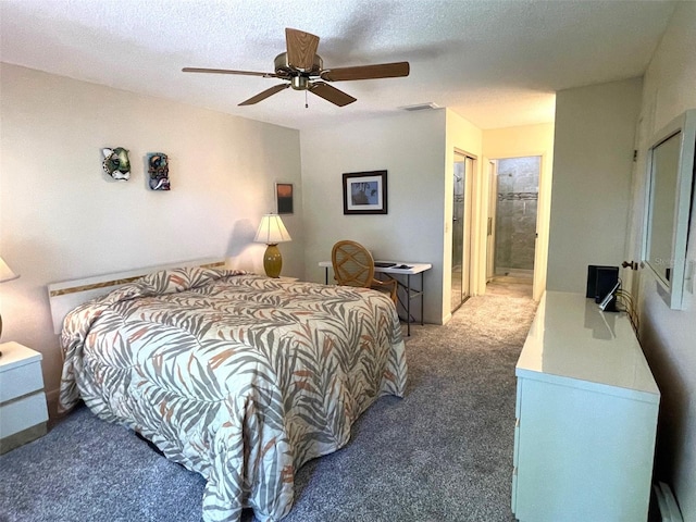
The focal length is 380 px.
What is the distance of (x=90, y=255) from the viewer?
292 cm

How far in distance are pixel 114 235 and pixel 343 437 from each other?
2365mm

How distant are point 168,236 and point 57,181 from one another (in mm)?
916

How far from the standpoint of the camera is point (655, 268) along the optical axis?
1.73 m

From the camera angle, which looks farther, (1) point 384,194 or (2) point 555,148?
(1) point 384,194

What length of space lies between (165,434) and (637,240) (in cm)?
316

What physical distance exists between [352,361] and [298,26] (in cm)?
191

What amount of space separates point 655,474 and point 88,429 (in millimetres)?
3095

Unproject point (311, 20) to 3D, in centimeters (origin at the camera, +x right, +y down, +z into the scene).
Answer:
(-19, -124, 197)

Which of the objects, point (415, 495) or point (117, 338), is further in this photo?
point (117, 338)

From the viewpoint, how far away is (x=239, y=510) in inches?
64.2

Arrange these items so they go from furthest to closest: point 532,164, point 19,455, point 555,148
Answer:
point 532,164, point 555,148, point 19,455

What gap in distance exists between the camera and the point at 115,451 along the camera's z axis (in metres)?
2.19

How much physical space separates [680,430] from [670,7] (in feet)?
6.39

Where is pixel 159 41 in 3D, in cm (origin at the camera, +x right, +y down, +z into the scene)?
(-108, -126, 220)

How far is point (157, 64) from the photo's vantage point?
2.55m

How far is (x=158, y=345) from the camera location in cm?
202

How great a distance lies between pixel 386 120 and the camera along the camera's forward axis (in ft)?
14.0

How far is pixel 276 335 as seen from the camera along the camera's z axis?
1.97 m

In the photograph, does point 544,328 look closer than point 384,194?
Yes

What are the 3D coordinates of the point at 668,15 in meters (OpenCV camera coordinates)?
(1.64, -1.25, 1.96)

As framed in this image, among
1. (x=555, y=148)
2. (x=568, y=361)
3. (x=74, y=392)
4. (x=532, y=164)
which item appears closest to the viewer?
(x=568, y=361)

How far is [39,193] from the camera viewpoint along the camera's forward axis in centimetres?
263
